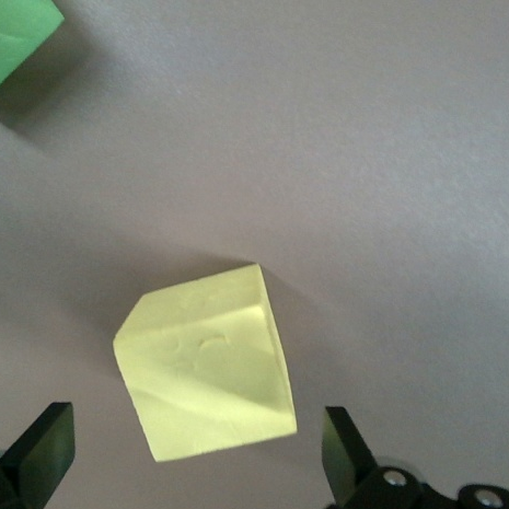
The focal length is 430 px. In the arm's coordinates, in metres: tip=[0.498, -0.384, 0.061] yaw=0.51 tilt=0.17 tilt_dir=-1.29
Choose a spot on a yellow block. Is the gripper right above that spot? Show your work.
Yellow block: at (201, 361)
Spot straight below the gripper: (200, 416)
Gap right in the picture: about 0.001 m
Gap up in the picture: about 0.025 m
Picture right, in the arm's axes = (cos(yaw), sin(yaw)) = (cos(0.51), sin(0.51)) = (0.873, 0.488)
Picture up, in the arm's axes = (-sin(yaw), cos(yaw)) = (-0.488, 0.873)
Move = gap right * picture right + gap up * picture up = 0.001 * (0.873, 0.488) + 0.025 * (-0.488, 0.873) = (-0.011, 0.022) m
New position = tip + move = (0.498, -0.384) + (-0.011, 0.022) = (0.487, -0.362) m
Distance to move = sqrt((-0.011)^2 + 0.022^2) = 0.025 m
Lined up (within 0.02 m)? 0.025 >= 0.02, so no
